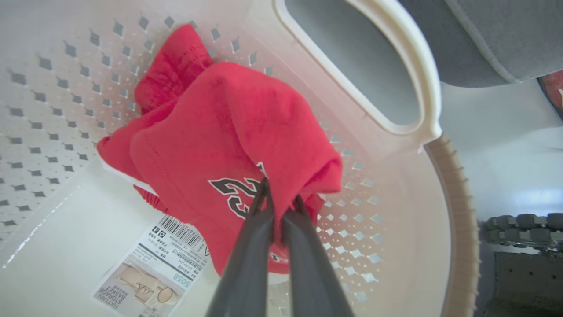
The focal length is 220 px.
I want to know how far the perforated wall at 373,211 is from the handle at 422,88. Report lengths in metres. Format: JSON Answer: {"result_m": 0.076}
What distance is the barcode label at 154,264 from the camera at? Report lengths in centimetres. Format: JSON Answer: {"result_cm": 17.7}
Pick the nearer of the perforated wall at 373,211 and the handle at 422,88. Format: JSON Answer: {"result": "handle"}
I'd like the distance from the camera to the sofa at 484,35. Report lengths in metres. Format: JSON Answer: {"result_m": 0.229}
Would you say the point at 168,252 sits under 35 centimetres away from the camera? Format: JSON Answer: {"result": true}
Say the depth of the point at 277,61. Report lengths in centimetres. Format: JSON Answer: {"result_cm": 11.4}
